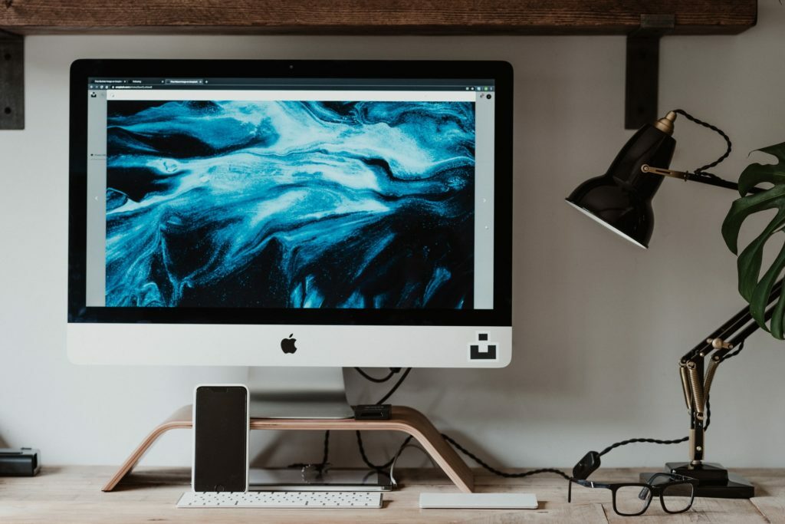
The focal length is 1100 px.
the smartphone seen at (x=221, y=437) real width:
8 cm
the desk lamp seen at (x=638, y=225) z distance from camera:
154 cm
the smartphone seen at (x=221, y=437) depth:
156 cm
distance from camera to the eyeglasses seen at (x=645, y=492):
152 cm
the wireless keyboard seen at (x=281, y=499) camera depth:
152 cm
